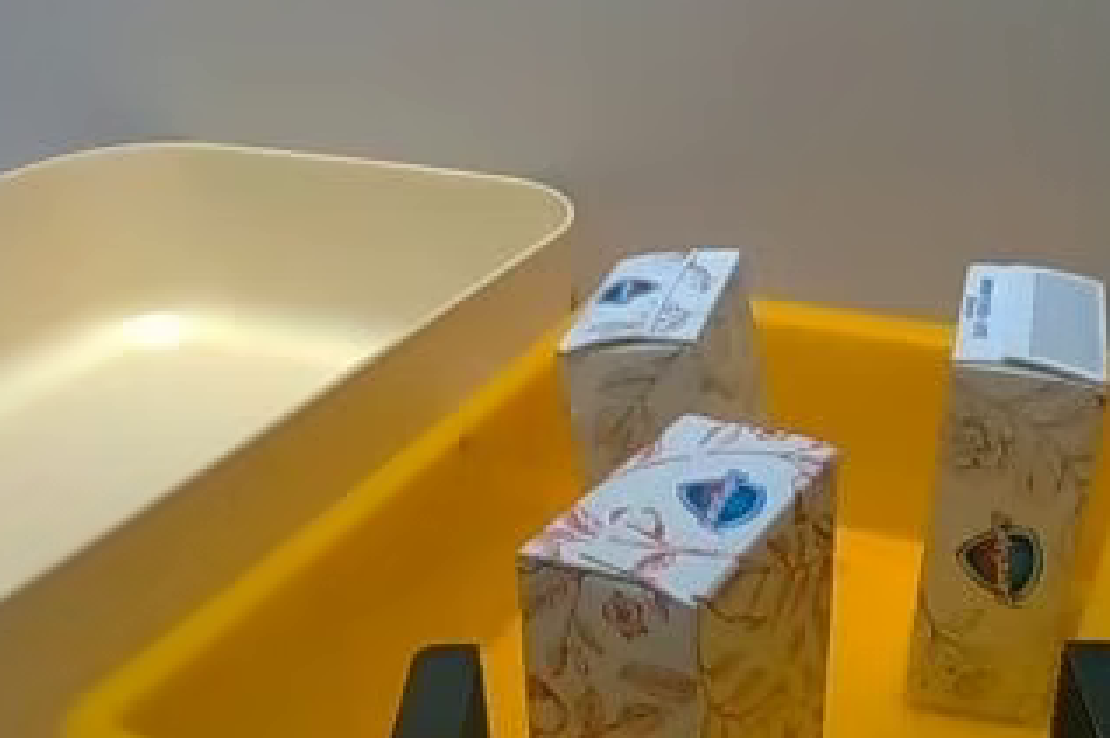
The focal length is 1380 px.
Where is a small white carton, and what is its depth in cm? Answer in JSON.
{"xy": [1027, 379], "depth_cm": 30.2}
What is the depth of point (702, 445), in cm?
27.0
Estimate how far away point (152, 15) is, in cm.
56.1
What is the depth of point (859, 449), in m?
0.417
